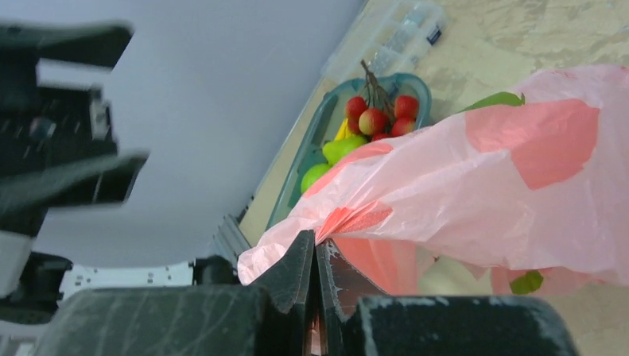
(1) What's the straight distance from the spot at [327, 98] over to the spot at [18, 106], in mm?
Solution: 450 millimeters
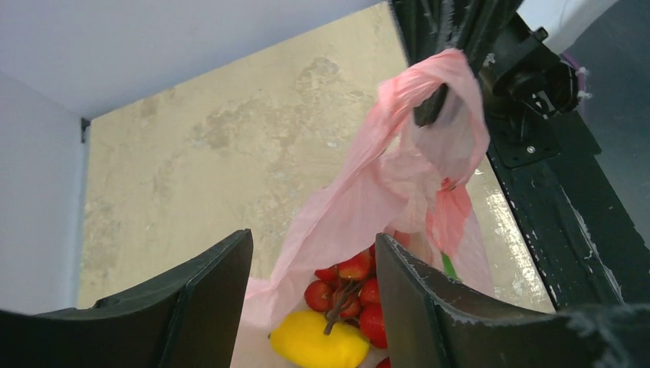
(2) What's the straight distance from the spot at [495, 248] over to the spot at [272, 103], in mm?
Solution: 422 millimeters
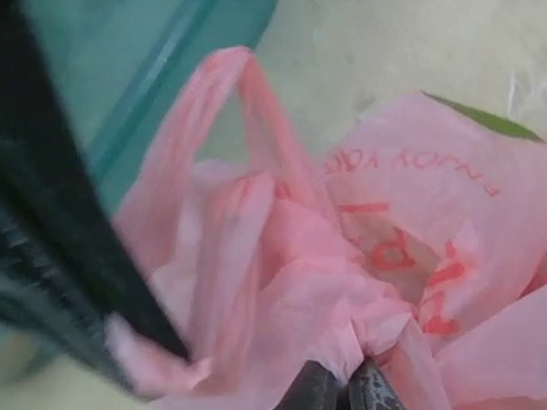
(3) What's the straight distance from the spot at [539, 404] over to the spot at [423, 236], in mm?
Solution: 56 millimeters
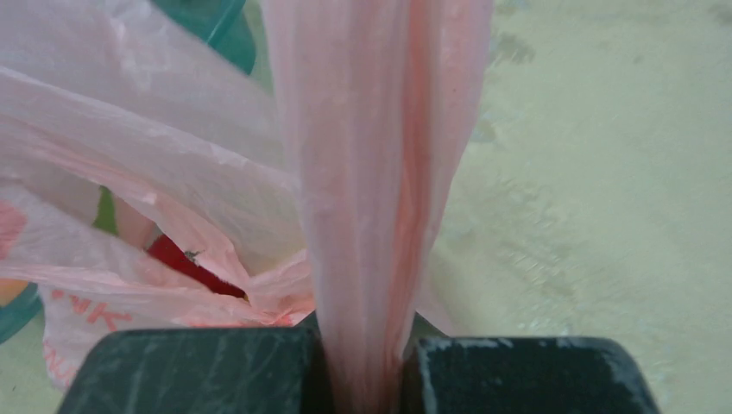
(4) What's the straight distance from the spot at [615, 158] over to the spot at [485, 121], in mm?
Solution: 100 millimeters
